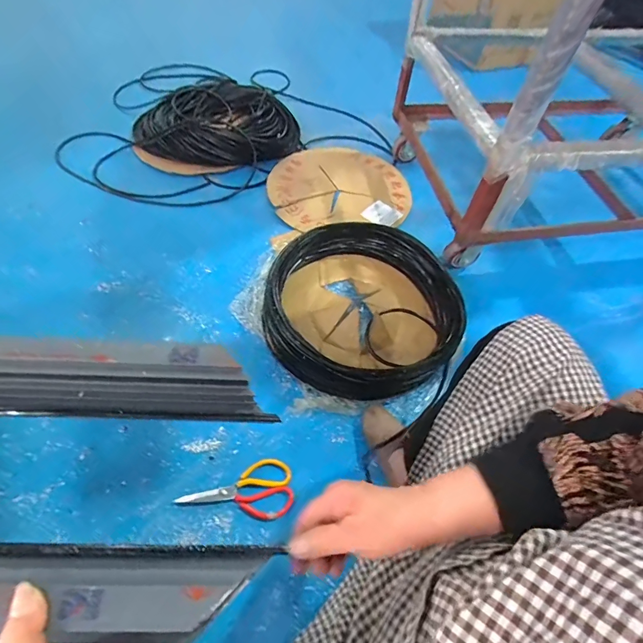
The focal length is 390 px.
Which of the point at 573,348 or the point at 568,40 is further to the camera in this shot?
the point at 568,40

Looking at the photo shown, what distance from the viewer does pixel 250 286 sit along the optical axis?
1.042 meters

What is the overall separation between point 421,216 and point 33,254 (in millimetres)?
1114

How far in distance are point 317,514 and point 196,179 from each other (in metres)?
1.174

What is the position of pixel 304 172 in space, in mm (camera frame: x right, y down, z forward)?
(-55, -489, 1271)

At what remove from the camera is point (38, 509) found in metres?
0.713

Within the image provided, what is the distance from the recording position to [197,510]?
0.729 meters

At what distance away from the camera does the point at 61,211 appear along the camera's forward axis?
113.6 cm

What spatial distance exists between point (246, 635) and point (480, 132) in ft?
3.459

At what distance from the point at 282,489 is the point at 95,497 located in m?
0.351

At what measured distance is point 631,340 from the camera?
1.204 meters

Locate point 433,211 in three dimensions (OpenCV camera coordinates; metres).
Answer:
(0.357, -0.349, 1.232)

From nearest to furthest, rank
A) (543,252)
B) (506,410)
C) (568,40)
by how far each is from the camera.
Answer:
1. (506,410)
2. (568,40)
3. (543,252)

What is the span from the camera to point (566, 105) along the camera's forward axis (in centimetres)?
142.3

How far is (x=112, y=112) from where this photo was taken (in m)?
1.470

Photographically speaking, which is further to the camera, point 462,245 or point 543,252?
point 543,252

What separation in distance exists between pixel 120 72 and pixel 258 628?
1.904 metres

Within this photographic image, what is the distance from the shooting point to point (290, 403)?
869 millimetres

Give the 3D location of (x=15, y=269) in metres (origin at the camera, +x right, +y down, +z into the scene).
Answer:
(-0.764, -0.131, 0.966)

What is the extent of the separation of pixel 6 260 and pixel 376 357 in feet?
3.124

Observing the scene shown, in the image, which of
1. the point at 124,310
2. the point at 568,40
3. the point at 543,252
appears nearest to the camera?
the point at 568,40

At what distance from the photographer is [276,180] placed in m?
1.253

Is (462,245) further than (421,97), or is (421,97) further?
(421,97)
